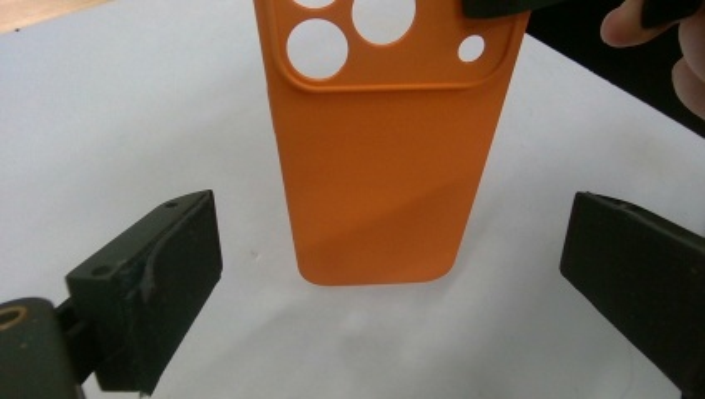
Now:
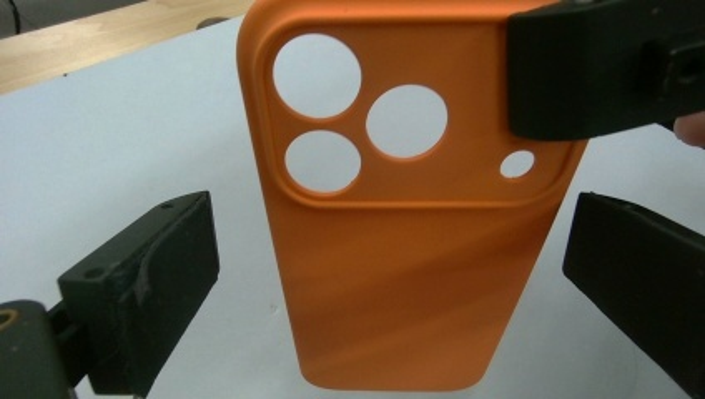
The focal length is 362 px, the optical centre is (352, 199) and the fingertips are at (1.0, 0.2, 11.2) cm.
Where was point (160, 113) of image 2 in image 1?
[127, 71]
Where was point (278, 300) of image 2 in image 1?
[259, 244]
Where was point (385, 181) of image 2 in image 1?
[368, 66]
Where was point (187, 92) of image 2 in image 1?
[154, 50]
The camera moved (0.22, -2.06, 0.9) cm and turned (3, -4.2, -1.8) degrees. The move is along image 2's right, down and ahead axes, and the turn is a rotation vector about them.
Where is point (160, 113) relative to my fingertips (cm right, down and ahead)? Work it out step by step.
Match in image 1: (127, 71)
Lens distortion: small
With the camera's turn undone = (127, 71) rotated by (-3, 4.2, 1.8) degrees = (169, 90)
Parallax in y = 90 - 113 = -23 px
Pixels from centre = 90 - 199 = -109 px
Depth = (focal length * move down - pixels from centre * move ahead) / parallax = (362 * (-2.06) - (-109) * 0.9) / (-23) = (-745.72 - (-98.1)) / (-23) = -647.62 / (-23) = 28.2 cm
Right of the camera ~ -15.1 cm
Down from the camera ~ -6.8 cm
From the fingertips = (right, down, depth) - fingertips = (-15.1, -6.8, 28.2) - (1.0, 0.2, 11.2) = (-16.1, -7.0, 17.0) cm
If I closed now, would that point be between the fingertips? no
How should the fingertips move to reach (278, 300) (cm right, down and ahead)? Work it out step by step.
Match in image 1: (259, 244)
Lens distortion: small
With the camera's turn undone = (259, 244) rotated by (-3, 4.2, 1.8) degrees = (285, 260)
Parallax in y = 260 - 300 = -40 px
Pixels from centre = 260 - 199 = 61 px
Depth = (focal length * move down - pixels from centre * move ahead) / parallax = (362 * (-2.06) - 61 * 0.9) / (-40) = (-745.72 - 54.9) / (-40) = -800.62 / (-40) = 20.0 cm
Right of the camera = (x - centre x) * depth / focal length = (278 - 352) * 20.0 / 362 = -4.1 cm
Down from the camera = (y - centre y) * depth / focal length = (300 - 199) * 20.0 / 362 = 5.6 cm
From the fingertips = (right, down, depth) - fingertips = (-4.1, 5.6, 20.0) - (1.0, 0.2, 11.2) = (-5.1, 5.4, 8.8) cm
If I closed now, would that point be between the fingertips? no
